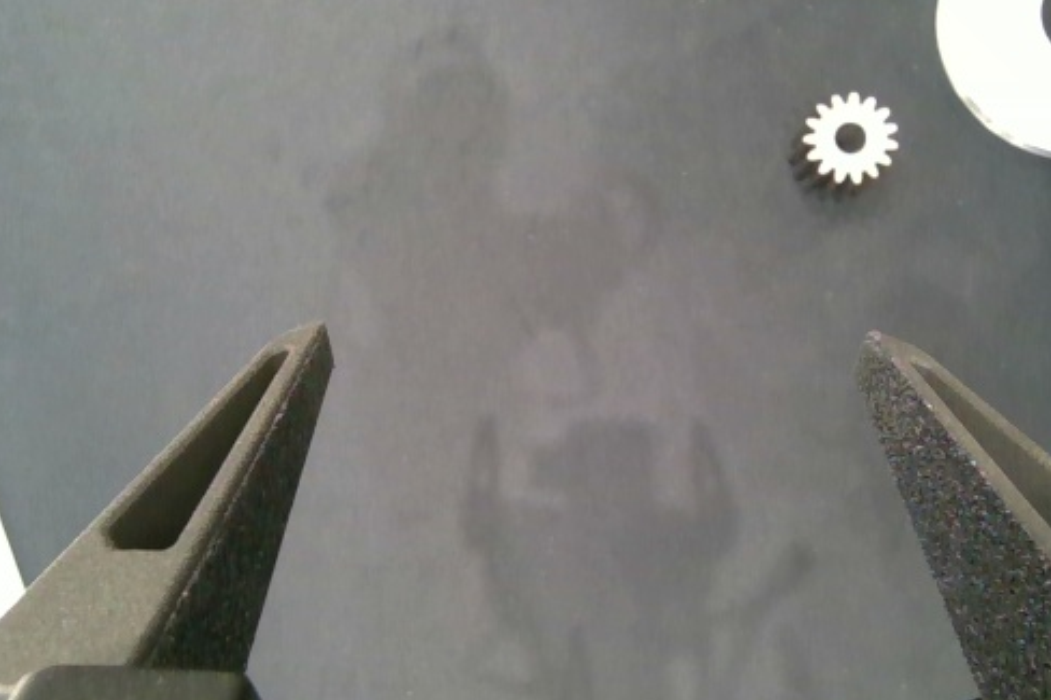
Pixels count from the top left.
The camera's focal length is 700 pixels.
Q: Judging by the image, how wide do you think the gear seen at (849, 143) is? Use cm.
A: About 4 cm.
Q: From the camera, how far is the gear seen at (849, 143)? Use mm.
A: About 331 mm.
